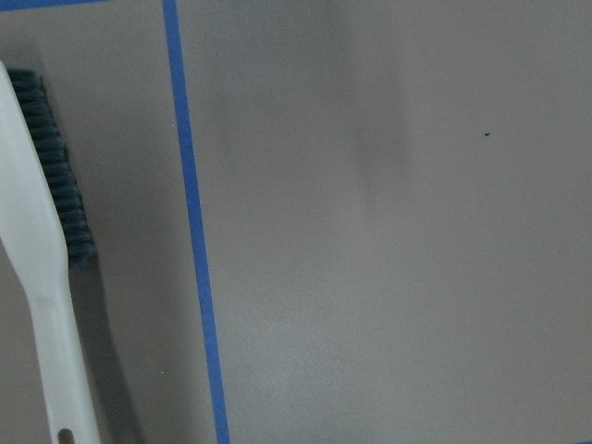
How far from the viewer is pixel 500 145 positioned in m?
0.335

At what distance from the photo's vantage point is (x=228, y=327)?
1.104ft

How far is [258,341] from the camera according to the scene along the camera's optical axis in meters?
0.338

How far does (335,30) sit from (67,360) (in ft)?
0.963

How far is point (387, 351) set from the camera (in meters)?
0.344

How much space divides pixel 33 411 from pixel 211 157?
0.798 feet

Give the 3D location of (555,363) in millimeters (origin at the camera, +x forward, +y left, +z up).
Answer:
(351, -212, -117)

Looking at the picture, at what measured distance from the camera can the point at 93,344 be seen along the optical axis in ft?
1.090

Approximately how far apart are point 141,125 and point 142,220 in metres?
0.072

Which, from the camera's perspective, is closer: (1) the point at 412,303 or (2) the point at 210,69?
(2) the point at 210,69

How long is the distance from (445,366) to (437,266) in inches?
3.25

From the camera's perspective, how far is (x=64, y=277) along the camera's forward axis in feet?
0.917

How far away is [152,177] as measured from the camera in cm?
32.5

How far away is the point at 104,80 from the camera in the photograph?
1.043 feet

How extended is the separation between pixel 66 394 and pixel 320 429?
0.629 ft

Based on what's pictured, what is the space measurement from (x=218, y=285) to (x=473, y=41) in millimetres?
272

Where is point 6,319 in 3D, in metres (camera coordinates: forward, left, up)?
(0.328, 0.223, -0.076)

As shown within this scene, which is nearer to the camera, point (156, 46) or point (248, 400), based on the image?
point (156, 46)

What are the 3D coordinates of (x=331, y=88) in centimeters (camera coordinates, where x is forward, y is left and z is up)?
(32.6, -2.6, 10.1)

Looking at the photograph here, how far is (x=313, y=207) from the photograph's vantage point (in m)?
0.332
